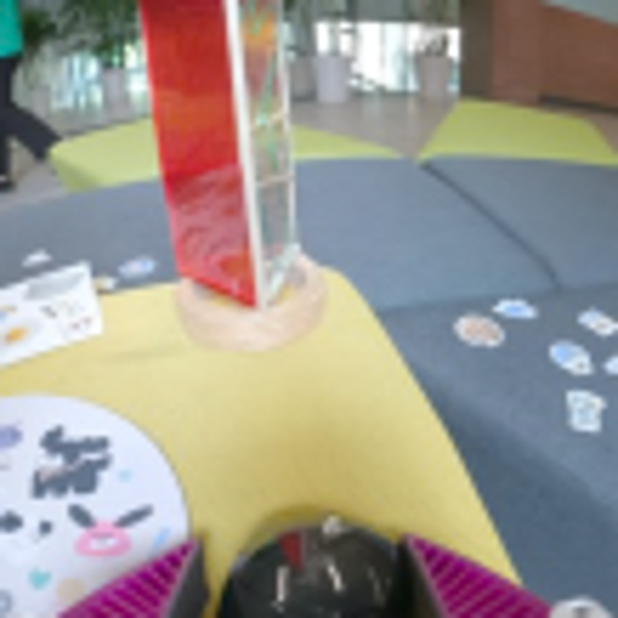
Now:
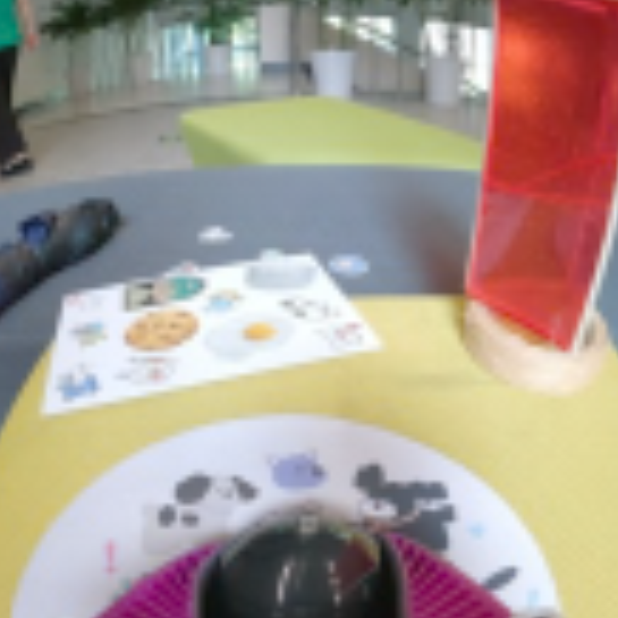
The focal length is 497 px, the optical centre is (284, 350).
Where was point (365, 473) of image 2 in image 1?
[51, 434]
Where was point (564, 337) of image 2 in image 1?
[247, 296]
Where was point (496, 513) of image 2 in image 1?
[147, 459]
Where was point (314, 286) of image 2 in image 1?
[75, 290]
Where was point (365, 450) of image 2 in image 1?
[56, 416]
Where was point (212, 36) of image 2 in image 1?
[106, 62]
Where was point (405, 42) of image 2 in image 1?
[293, 44]
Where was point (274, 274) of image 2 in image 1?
[49, 286]
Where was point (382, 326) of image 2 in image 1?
[113, 314]
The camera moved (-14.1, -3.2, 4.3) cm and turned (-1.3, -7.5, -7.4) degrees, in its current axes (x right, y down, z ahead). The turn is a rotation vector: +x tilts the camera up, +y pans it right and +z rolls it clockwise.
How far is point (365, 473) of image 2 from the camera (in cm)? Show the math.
Same point in image 1: (51, 434)
Lens distortion: too large to triangulate
Estimated depth ≈ 22.9 cm
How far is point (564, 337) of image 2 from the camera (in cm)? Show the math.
Same point in image 1: (247, 296)
Lens distortion: too large to triangulate
Estimated depth ≈ 25.8 cm
